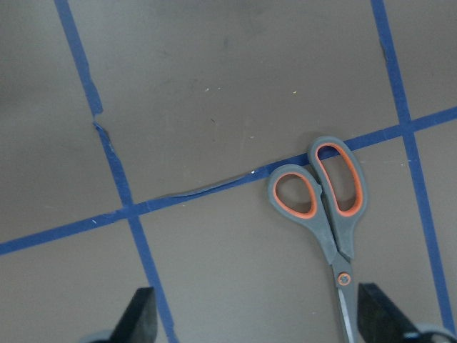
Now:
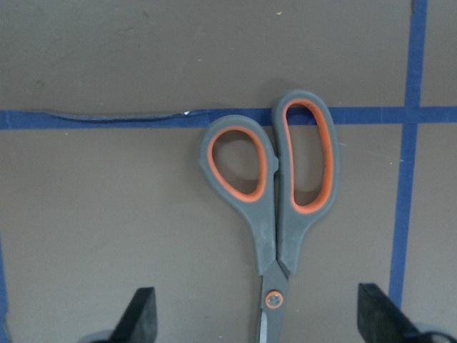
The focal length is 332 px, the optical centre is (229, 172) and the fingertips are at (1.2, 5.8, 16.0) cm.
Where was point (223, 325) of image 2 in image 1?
[313, 304]
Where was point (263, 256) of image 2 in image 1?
[328, 251]
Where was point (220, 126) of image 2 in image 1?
[276, 175]
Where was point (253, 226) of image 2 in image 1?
[316, 233]
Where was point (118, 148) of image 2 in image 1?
[216, 205]
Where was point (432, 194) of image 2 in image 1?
[440, 177]
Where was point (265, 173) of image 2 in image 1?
[314, 196]
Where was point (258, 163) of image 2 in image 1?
[307, 191]
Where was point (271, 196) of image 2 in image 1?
[323, 210]
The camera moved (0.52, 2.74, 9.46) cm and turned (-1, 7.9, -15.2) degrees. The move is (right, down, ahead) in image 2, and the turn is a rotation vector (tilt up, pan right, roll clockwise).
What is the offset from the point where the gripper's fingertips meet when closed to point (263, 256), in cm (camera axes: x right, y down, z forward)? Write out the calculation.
In image 1: (328, 251)
Lens distortion: small
Corrected for the turn = (328, 251) rotated by (1, -7.9, 15.2) degrees = (258, 260)
Parallax in x = 258 − 263 = -5 px, too small to triangulate
Estimated depth ≈ 19.1 cm
Right of the camera = (x − centre x) × depth ÷ focal length = (263 − 229) × 19.1 ÷ 332 = 2.0 cm
Down from the camera = (y − centre y) × depth ÷ focal length = (256 − 172) × 19.1 ÷ 332 = 4.8 cm
From the fingertips = (right, down, depth) − fingertips = (2.0, 4.8, 19.1) − (1.2, 5.8, 16.0) = (0.8, -1.0, 3.1) cm
Between the fingers? no
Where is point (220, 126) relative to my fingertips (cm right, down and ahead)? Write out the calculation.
In image 1: (276, 175)
Lens distortion: small
Corrected for the turn = (276, 175) rotated by (1, -7.9, 15.2) degrees = (229, 175)
Parallax in y = 175 − 126 = 49 px
Pixels from centre = 175 − 172 = 3 px
Depth = (focal length × move down − pixels from centre × move ahead) ÷ parallax = (332 × 2.74 − 3 × 9.46) ÷ 49 = (909.68 − 28.38) ÷ 49 = 881.3 ÷ 49 = 18.0 cm
Right of the camera = (x − centre x) × depth ÷ focal length = (220 − 229) × 18.0 ÷ 332 = -0.5 cm
Down from the camera = (y − centre y) × depth ÷ focal length = (126 − 172) × 18.0 ÷ 332 = -2.5 cm
From the fingertips = (right, down, depth) − fingertips = (-0.5, -2.5, 18.0) − (1.2, 5.8, 16.0) = (-1.7, -8.3, 2.0) cm
Between the fingers? no
